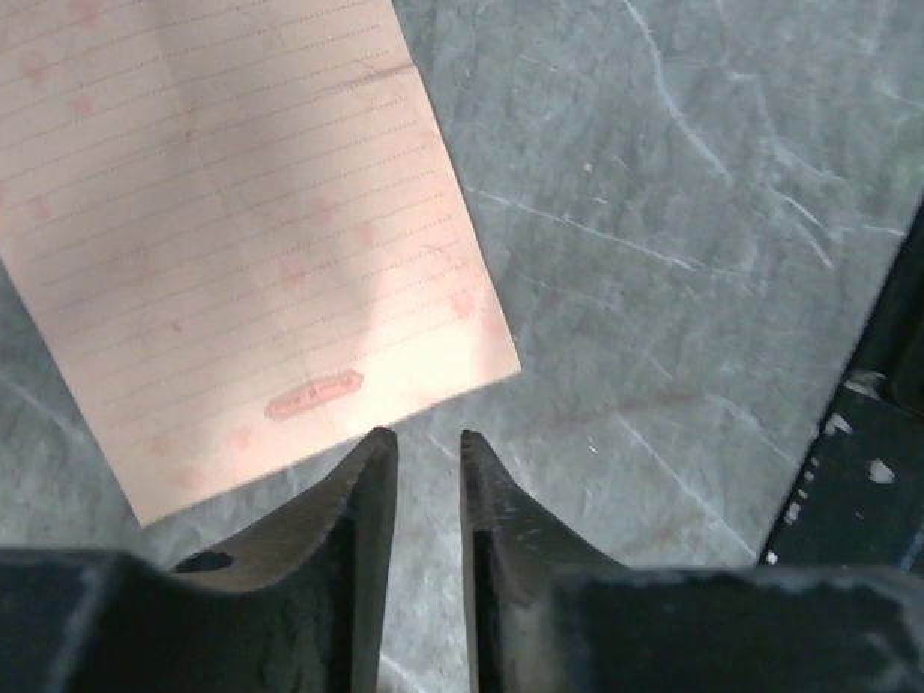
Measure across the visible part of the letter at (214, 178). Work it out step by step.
Actual span ≈ 14.2 cm
Edge pixels: (5, 265), (426, 92)
Span in pixels = √((426 - 5)² + (265 - 92)²) = 455 px
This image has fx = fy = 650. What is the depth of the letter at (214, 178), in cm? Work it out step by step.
Depth = focal length · actual span / span in pixels = 650 · 14.2 / 455 = 20.3 cm
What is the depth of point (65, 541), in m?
0.215
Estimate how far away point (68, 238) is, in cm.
19.9
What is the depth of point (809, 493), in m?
0.265
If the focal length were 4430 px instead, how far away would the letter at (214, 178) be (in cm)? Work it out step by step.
Depth = focal length · actual span / span in pixels = 4430 · 14.2 / 455 = 138.3 cm
